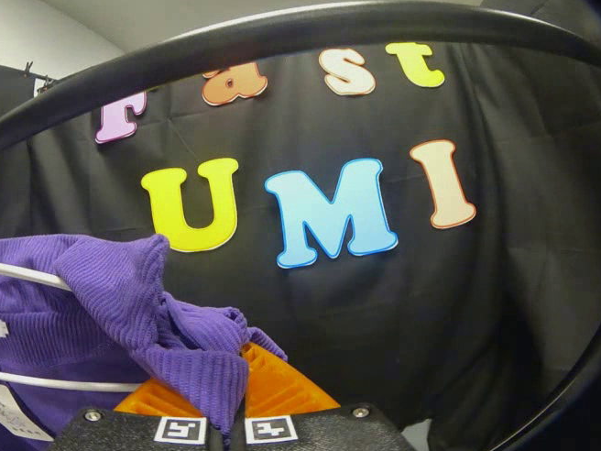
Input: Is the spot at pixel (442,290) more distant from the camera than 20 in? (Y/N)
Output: Y
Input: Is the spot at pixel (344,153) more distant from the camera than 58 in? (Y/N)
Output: N
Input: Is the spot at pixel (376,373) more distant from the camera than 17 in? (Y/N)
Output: Y
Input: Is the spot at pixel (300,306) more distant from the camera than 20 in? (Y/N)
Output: Y
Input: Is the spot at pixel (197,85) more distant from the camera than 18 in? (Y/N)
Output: Y
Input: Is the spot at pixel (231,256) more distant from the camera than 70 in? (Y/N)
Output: N
